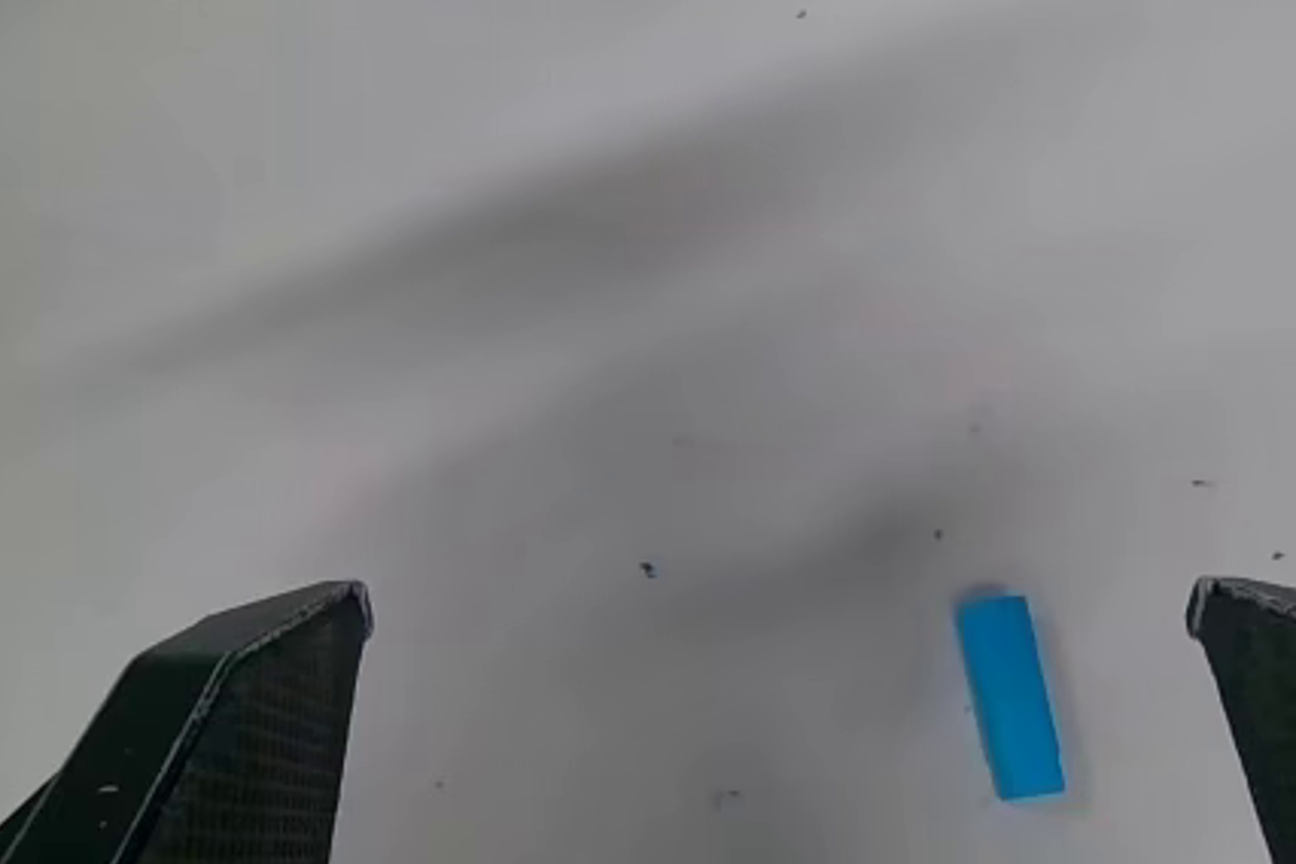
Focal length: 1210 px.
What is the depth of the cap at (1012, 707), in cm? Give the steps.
Real size ≈ 3.4 cm
Edge pixels: (987, 596), (1032, 795)
Size in pixels = sqrt((1032 - 987)^2 + (795 - 596)^2) = 204 px
Distance from the camera = focal length * real size / size in pixels = 1210 * 3.4 / 204 = 20.2 cm
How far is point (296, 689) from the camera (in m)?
0.084
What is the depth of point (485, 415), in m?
0.202
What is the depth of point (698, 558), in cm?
19.9
